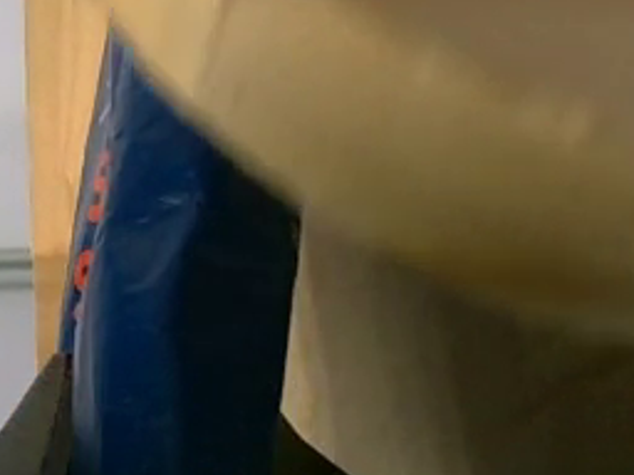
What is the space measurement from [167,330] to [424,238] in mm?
39

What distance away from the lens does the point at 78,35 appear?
31.1 cm

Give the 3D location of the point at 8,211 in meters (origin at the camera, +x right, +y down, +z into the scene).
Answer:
(-0.260, -0.022, 0.794)

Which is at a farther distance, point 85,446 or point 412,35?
point 85,446

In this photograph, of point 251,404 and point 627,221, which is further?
point 251,404

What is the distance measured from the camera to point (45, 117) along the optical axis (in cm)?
35.0

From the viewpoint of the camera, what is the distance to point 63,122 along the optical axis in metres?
0.352

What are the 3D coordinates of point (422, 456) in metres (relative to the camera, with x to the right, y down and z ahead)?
(0.015, 0.031, 0.141)

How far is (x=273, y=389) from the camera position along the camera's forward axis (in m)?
0.086

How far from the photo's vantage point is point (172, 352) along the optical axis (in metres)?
0.081

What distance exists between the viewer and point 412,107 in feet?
0.135

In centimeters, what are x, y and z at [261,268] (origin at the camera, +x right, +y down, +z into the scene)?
(-0.5, 0.3, 8.6)

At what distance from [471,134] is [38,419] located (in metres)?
0.084

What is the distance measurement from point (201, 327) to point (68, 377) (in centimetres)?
5.0

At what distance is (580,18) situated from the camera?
0.042 meters

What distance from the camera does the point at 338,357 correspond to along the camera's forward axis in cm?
17.4

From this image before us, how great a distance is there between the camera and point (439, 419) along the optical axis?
5.31 inches

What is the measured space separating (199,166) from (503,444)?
5.6cm

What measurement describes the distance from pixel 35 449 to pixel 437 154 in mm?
73
